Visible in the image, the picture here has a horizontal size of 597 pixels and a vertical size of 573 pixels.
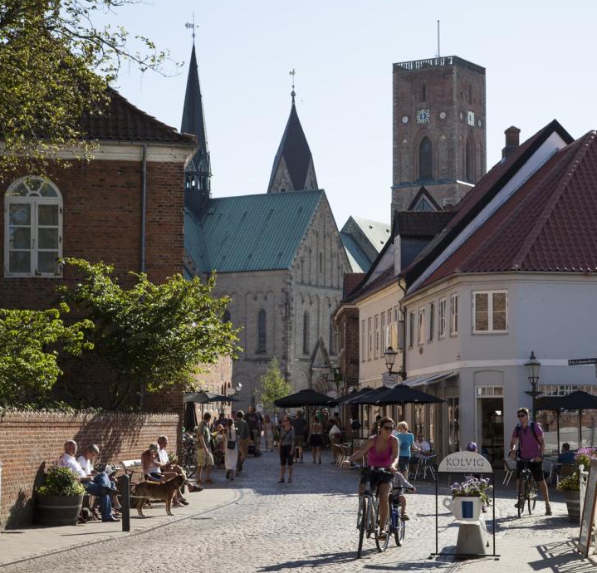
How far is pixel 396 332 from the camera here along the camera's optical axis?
47.2 meters

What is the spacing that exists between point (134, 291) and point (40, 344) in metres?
4.47

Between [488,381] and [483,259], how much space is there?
11.0 feet

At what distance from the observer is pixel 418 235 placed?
4712cm

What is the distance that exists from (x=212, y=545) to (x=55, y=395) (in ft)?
38.3

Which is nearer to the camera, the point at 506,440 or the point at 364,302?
the point at 506,440

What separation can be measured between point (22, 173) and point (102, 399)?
4979 millimetres

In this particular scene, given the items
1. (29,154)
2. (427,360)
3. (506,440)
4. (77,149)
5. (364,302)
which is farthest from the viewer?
(364,302)

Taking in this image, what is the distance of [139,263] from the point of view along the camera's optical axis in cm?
2794

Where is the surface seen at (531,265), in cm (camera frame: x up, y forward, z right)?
(57, 3572, 626)

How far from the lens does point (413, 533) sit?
1812 cm

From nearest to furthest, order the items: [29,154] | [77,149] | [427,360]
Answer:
[29,154], [77,149], [427,360]

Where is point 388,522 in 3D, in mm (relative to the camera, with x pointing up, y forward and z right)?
(-2823, 15914, 1072)

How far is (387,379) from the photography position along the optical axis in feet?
127

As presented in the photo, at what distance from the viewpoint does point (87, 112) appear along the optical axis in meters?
28.0

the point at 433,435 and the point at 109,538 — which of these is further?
the point at 433,435

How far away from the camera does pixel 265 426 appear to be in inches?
2413

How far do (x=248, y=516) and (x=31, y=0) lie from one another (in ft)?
28.0

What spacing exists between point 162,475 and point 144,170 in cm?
784

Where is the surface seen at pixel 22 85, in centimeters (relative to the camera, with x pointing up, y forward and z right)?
(266, 1766, -366)

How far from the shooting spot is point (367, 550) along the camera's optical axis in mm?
15656

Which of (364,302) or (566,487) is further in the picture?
(364,302)

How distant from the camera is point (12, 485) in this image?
18.5 metres
